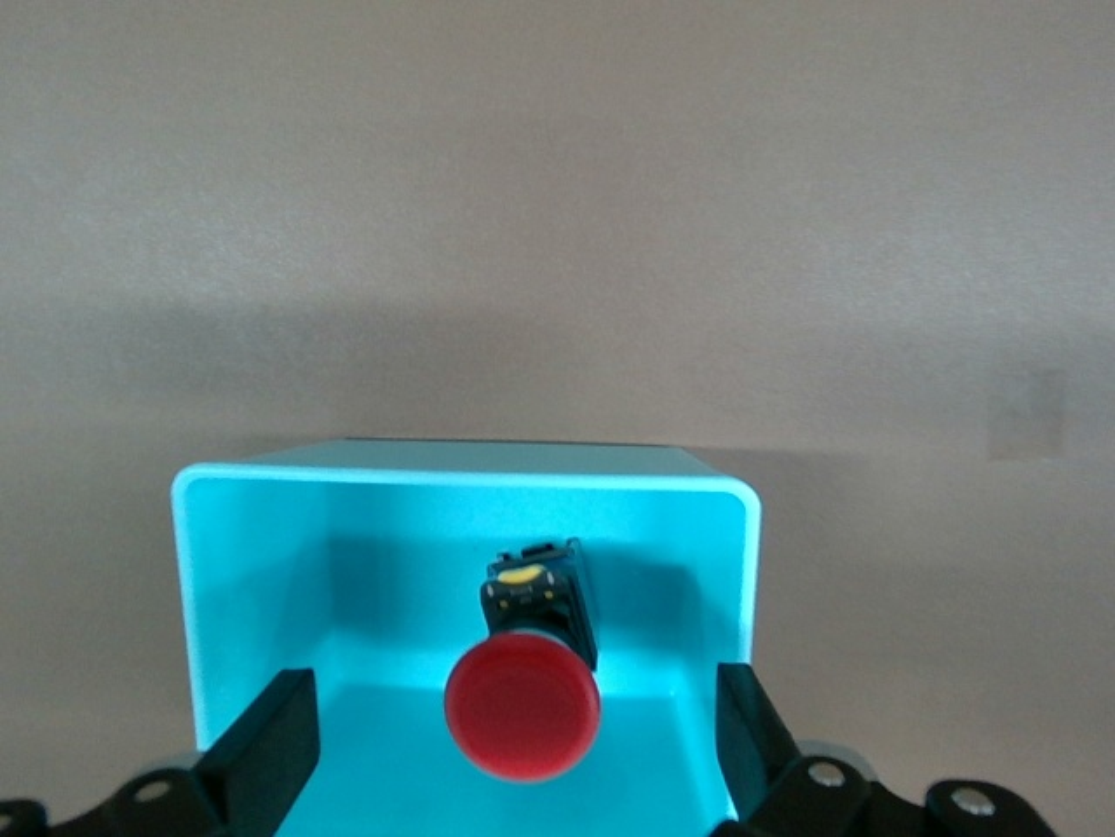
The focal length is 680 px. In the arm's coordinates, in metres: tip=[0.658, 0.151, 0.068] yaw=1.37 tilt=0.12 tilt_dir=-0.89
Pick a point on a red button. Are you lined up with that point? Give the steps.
Red button: pixel (523, 705)
Where the gripper would land: (520, 681)
Gap right in the picture ≈ 0.000 m
Gap up in the picture ≈ -0.005 m
Picture right, in the arm's axes = (cos(yaw), sin(yaw)) = (cos(1.37), sin(1.37)) = (0.199, 0.980)
Picture up, in the arm's axes = (-sin(yaw), cos(yaw)) = (-0.980, 0.199)
Move = gap right · picture right + gap up · picture up = 0.000 · (0.199, 0.980) + (-0.005) · (-0.980, 0.199) = (0.005, -0.001) m
Target = tip + move = (0.658, 0.151) + (0.005, -0.001) = (0.663, 0.150) m
Length of the move = √(0.005² + (-0.001)²) = 0.005 m
Lined up (within 0.02 m)? 0.005 < 0.02, so yes
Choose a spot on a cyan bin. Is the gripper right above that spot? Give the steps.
Cyan bin: pixel (473, 468)
Where the gripper would land: (520, 681)
Gap right in the picture ≈ -0.015 m
Gap up in the picture ≈ 0.047 m
Picture right, in the arm's axes = (cos(yaw), sin(yaw)) = (cos(1.37), sin(1.37)) = (0.199, 0.980)
Picture up, in the arm's axes = (-sin(yaw), cos(yaw)) = (-0.980, 0.199)
Move = gap right · picture right + gap up · picture up = -0.015 · (0.199, 0.980) + 0.047 · (-0.980, 0.199) = (-0.049, -0.005) m
Target = tip + move = (0.658, 0.151) + (-0.049, -0.005) = (0.609, 0.146) m
Length of the move = √((-0.049)² + (-0.005)²) = 0.049 m
Lined up (within 0.02 m)? 0.049 ≥ 0.02, so no
